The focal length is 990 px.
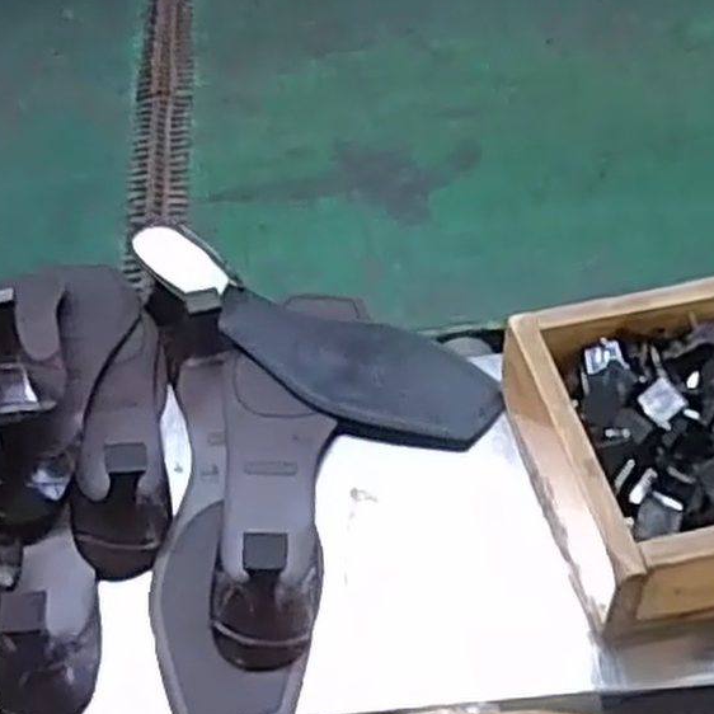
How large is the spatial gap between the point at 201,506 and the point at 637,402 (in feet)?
0.720

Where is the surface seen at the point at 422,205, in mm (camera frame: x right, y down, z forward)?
(45, -105, 685)

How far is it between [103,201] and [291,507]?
322mm

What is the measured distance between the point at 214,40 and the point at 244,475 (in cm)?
47.0

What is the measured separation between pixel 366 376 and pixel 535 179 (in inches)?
9.16

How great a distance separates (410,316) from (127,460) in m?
0.218

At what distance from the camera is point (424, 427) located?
1.736 feet

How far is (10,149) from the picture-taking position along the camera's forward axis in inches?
30.31

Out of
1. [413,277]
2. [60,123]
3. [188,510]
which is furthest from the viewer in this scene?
[60,123]

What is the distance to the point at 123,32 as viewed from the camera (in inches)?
34.11

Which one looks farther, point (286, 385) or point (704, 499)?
point (286, 385)

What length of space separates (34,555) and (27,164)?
0.369 meters

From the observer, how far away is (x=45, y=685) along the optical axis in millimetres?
445

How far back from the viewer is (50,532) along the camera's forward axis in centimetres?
49.5

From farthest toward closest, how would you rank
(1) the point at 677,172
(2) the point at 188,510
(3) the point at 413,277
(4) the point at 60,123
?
(4) the point at 60,123 > (1) the point at 677,172 > (3) the point at 413,277 > (2) the point at 188,510

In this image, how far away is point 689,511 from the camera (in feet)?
1.488

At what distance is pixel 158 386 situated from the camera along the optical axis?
56.3 cm

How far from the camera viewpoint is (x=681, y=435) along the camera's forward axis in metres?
0.477

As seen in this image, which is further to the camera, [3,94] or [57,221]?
[3,94]

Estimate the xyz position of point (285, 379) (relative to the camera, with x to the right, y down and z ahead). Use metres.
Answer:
(-0.040, 0.012, 0.548)

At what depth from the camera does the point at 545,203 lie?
69.2 centimetres

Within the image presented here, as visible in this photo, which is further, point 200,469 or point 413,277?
point 413,277

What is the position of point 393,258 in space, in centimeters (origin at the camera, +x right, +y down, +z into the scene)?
(2.4, -6.5, 65.0)
